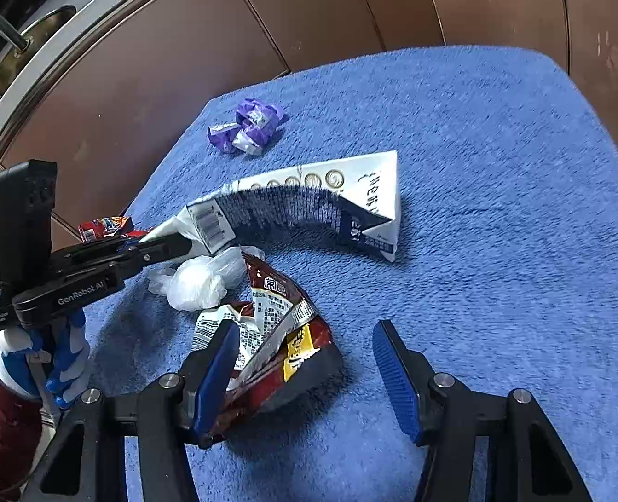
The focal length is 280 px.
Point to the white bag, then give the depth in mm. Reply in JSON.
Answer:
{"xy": [200, 279], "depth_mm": 172}

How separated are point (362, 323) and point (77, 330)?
0.206 m

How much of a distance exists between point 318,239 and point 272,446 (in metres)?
0.129

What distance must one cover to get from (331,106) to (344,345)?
24.5 centimetres

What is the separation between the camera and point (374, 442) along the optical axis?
106 mm

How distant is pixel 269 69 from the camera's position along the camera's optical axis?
50.6 cm

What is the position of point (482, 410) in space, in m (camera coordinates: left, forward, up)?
(-0.052, 0.063, -0.047)

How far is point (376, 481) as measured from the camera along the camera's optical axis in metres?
0.094

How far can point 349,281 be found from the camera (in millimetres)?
159

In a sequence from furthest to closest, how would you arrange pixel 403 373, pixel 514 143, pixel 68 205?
pixel 68 205
pixel 514 143
pixel 403 373

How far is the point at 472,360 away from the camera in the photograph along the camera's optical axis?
0.107m

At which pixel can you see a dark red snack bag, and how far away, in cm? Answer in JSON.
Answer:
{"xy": [278, 328], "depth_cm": 12.3}

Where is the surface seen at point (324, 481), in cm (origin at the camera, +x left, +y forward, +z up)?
(-0.8, 10.2, -11.1)

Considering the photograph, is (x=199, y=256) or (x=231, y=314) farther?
(x=199, y=256)

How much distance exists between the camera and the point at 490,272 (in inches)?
4.90

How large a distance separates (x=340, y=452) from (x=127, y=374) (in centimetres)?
19.3

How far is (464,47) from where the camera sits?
9.76 inches

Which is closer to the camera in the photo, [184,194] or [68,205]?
[184,194]

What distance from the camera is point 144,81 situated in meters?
0.384

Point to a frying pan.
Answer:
[35, 39]
